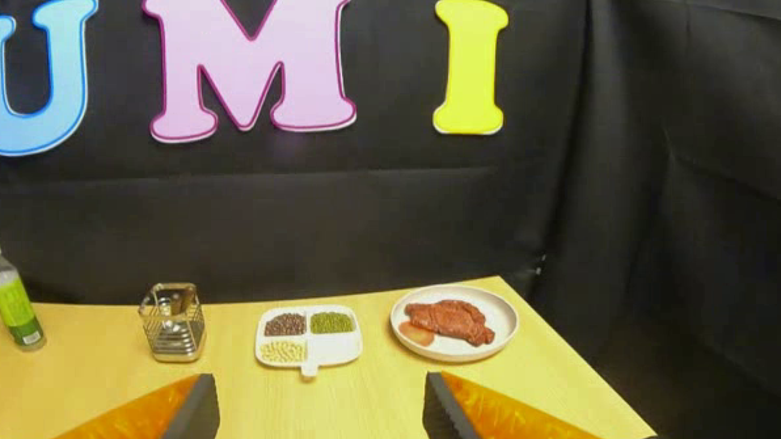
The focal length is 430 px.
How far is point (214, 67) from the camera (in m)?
0.679
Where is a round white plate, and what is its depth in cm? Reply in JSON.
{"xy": [452, 350], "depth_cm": 58.3}
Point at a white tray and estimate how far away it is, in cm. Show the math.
Position in the image: (330, 347)
Edge pixels: (254, 344), (360, 339)
Apparent size = sqrt((360 - 254)**2 + (344 - 339)**2) = 106 px
Actual size ~ 16.2 cm
Distance = focal length * actual size / apparent size = 430 * 16.2 / 106 = 65.7 cm
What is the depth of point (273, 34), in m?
0.676
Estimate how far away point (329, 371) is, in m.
0.573
